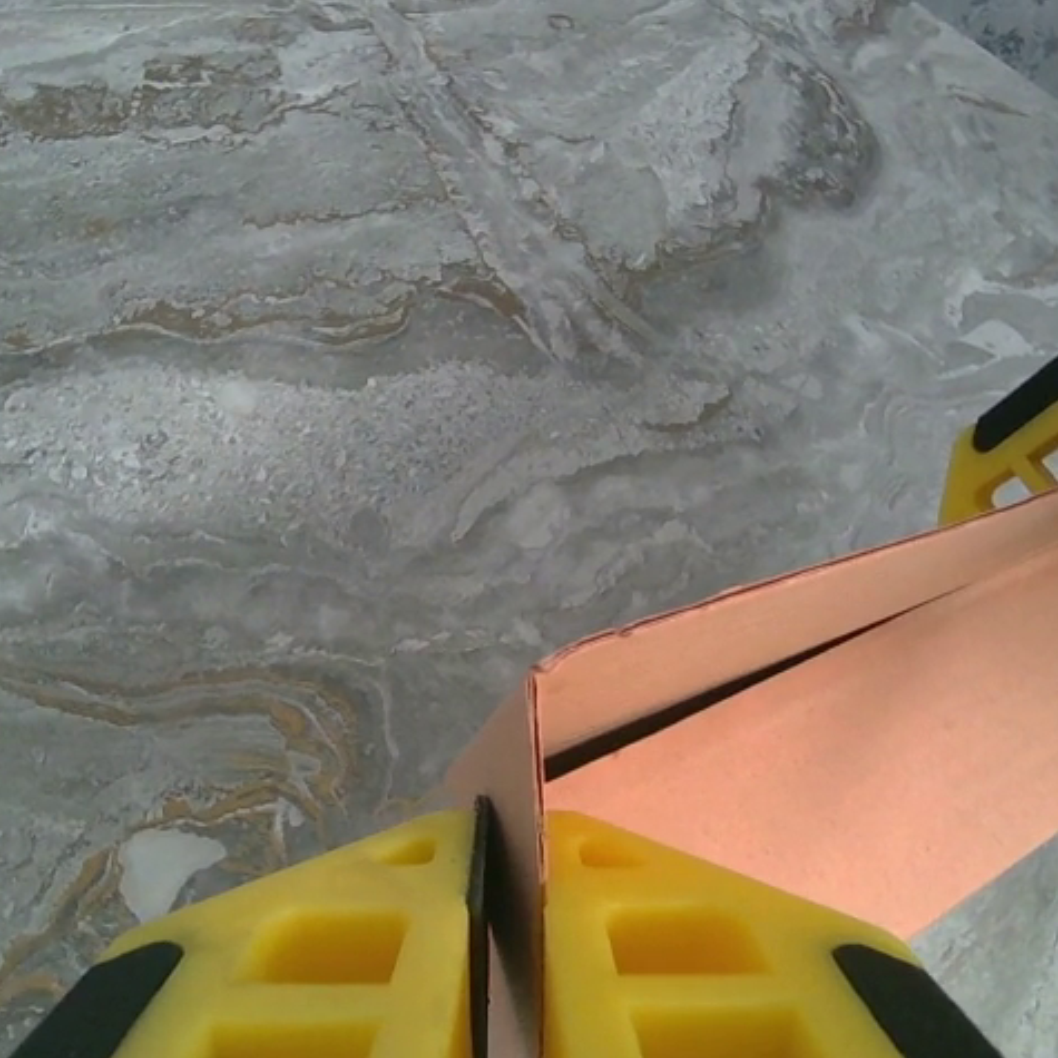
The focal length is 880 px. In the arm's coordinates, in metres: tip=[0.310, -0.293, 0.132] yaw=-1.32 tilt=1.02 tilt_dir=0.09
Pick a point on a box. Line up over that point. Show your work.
Box: pixel (863, 731)
Going straight down, the gripper lands at: (506, 860)
Error right in the image ≈ 0.055 m
Error up in the image ≈ 0.022 m
Image right, in the arm's axes = (cos(yaw), sin(yaw)) = (cos(-1.32), sin(-1.32)) = (0.248, -0.969)
Image up, in the arm's axes = (-sin(yaw), cos(yaw)) = (0.969, 0.248)
Move = error right × image right + error up × image up = 0.055 × (0.248, -0.969) + 0.022 × (0.969, 0.248) = (0.035, -0.048) m
New position = tip + move = (0.310, -0.293) + (0.035, -0.048) = (0.345, -0.341) m
Distance to move = √(0.035² + (-0.048)²) = 0.059 m
Already lined up (within 0.02 m)? 0.059 ≥ 0.02, so no
